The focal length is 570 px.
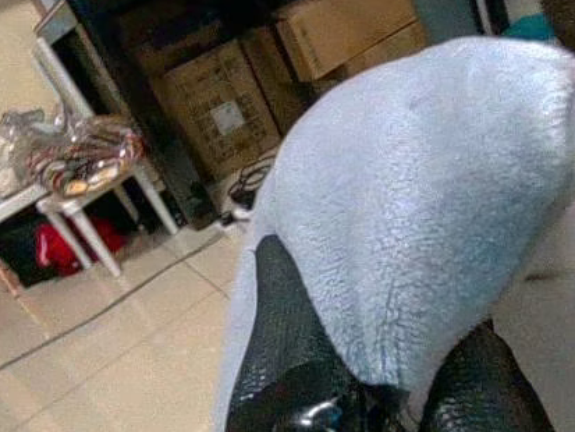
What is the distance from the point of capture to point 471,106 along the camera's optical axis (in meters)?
0.062

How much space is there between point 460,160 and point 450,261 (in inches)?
0.42

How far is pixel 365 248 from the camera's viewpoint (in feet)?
0.208

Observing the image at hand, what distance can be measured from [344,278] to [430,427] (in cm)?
1.8

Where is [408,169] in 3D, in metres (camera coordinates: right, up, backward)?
(0.014, 0.005, -0.063)

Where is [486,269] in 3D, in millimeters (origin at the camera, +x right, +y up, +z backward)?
(21, -6, -58)

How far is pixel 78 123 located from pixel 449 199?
151.8cm

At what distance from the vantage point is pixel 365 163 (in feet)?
0.230

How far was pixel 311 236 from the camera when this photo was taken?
7.4 centimetres

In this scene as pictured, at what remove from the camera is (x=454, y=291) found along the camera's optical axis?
5.8cm

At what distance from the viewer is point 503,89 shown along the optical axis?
60 millimetres

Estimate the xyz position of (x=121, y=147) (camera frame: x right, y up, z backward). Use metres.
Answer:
(-0.429, 0.180, -1.503)

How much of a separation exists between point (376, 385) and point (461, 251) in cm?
1.6

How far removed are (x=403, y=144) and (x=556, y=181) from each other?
0.059 feet

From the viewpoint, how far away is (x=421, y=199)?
0.060 metres

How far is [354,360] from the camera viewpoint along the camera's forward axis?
0.198 ft

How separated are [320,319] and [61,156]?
5.004 feet

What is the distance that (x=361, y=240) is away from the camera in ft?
0.212
